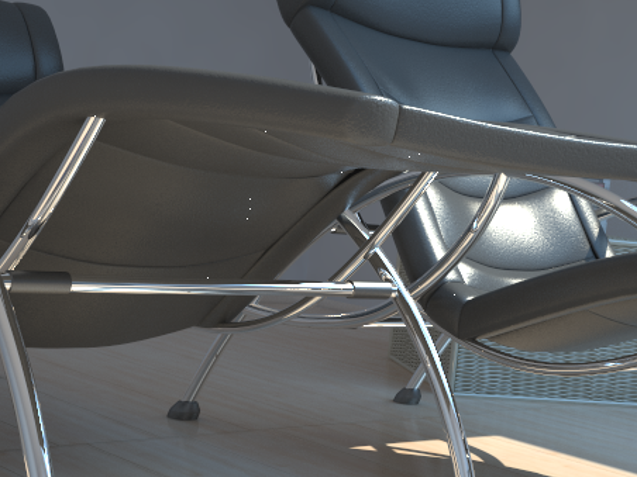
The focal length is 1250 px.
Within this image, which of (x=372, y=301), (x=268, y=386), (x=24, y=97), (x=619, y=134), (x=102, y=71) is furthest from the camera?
(x=372, y=301)

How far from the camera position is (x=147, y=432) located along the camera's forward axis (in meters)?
2.80

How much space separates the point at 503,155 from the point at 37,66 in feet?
5.86

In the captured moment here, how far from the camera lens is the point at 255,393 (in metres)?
3.43

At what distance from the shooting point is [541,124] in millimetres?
3059

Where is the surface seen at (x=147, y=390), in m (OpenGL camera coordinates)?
(-0.45, -0.40, -3.32)

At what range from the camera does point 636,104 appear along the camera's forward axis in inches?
184

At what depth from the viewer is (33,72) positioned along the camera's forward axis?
296 centimetres

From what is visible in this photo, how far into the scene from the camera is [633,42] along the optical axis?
470 centimetres

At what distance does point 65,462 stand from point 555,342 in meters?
1.00

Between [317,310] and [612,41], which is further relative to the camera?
[317,310]

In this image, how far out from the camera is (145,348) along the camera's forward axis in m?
4.08

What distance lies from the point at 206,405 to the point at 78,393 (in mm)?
324

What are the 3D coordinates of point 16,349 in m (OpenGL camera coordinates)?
(-0.38, -0.14, -1.61)

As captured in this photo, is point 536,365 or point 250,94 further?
point 536,365

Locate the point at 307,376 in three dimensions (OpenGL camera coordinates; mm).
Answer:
(-31, -421, -3809)

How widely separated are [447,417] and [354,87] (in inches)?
34.5

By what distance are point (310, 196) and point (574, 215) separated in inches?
39.9

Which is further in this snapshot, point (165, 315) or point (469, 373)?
point (469, 373)

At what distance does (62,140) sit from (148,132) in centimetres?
12

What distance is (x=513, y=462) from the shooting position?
2.84 metres

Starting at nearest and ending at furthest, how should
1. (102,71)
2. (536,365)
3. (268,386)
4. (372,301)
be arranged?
1. (102,71)
2. (536,365)
3. (268,386)
4. (372,301)

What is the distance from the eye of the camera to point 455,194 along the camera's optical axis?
2730mm
